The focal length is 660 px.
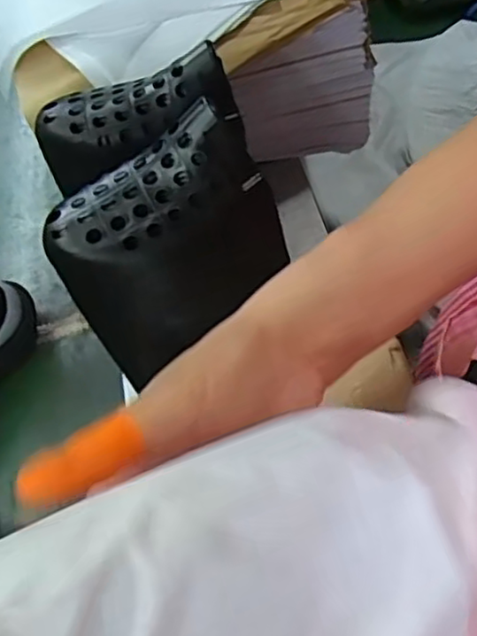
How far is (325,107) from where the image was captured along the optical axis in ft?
2.323

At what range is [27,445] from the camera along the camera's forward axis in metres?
0.723

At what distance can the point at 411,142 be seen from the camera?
1.107 m

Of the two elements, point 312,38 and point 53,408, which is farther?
point 53,408

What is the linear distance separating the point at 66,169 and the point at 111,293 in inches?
4.17

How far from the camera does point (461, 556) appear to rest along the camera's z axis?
0.207m

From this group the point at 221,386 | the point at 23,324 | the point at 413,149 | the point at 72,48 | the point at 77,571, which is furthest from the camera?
the point at 413,149

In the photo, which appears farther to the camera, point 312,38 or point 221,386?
point 312,38

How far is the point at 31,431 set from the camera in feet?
2.381

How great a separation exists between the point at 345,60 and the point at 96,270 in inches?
14.82

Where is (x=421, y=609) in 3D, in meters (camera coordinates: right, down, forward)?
(0.054, 0.084, 0.203)

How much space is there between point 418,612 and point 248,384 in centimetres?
10.4

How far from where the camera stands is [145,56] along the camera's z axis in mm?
571

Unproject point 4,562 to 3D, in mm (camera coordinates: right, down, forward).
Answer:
(-65, 68, 208)

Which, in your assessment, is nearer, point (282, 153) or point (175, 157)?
point (175, 157)

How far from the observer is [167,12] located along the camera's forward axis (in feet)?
1.870

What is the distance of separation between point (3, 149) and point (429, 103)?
72.0cm

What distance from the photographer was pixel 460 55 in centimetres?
117.7

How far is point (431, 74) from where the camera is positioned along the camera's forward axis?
1.170 m

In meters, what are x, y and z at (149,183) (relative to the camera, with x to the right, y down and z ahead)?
(-0.061, -0.094, 0.455)

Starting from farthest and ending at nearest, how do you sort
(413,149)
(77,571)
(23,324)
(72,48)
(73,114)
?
(413,149), (23,324), (72,48), (73,114), (77,571)

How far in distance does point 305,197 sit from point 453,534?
558 mm
